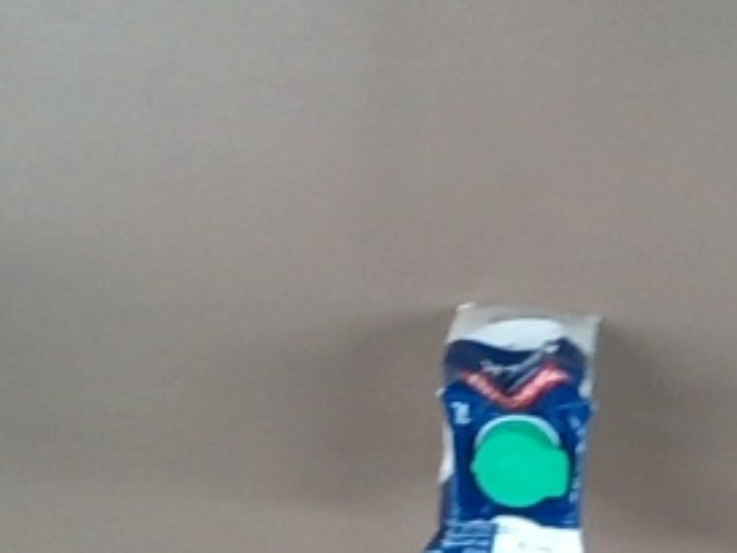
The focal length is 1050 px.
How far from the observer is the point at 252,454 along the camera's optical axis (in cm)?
60.9

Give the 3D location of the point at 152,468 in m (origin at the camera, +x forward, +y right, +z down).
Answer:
(0.622, -0.125, 0.113)

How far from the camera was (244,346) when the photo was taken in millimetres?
600

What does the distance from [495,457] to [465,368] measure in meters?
0.059

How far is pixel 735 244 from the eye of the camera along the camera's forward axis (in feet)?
1.778

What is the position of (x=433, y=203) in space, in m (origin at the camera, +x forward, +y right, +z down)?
(0.569, 0.036, -0.038)

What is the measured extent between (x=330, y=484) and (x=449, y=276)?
14.0cm

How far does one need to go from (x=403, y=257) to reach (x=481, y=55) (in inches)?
4.50

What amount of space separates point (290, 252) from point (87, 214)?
0.115 m

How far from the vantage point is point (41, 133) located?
604mm

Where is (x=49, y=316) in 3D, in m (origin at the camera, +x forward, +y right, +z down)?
(0.619, -0.179, 0.025)

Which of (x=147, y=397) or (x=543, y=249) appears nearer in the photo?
(x=543, y=249)

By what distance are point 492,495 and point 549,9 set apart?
0.273 metres

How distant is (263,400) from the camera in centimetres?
60.3

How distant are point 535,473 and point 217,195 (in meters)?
0.279

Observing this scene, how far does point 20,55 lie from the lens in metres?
0.600

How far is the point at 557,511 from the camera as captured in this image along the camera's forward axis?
0.384 metres

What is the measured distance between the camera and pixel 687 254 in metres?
0.547

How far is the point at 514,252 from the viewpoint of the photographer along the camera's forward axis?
1.852 feet
